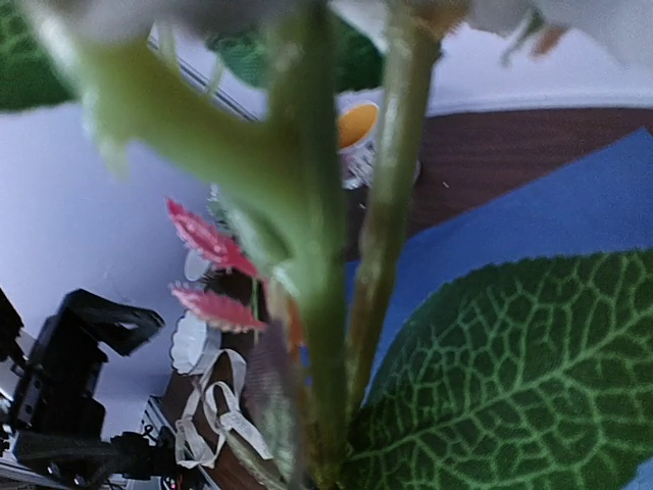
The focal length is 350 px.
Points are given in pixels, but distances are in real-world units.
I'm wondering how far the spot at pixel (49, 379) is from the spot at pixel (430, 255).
41.1 cm
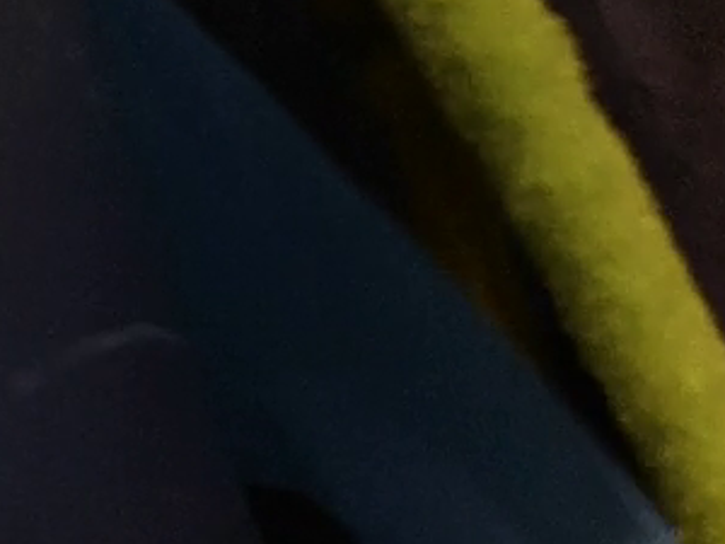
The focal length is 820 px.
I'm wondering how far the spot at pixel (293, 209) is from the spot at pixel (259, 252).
0.4 cm
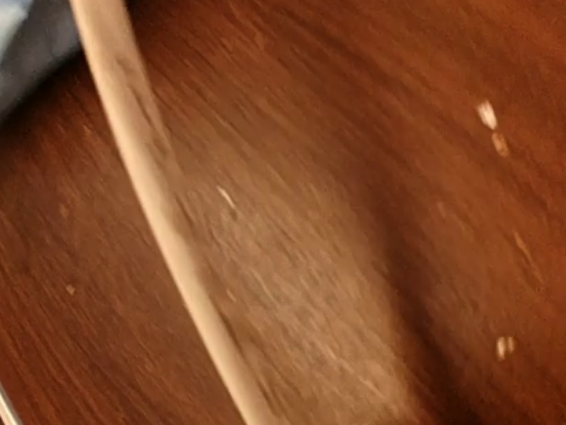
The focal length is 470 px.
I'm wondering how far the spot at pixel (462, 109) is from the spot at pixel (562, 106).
2.0 cm
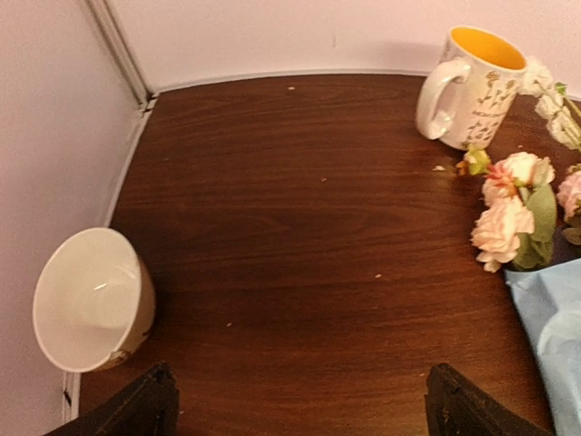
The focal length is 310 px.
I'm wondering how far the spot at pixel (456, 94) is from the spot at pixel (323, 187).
16.4 cm
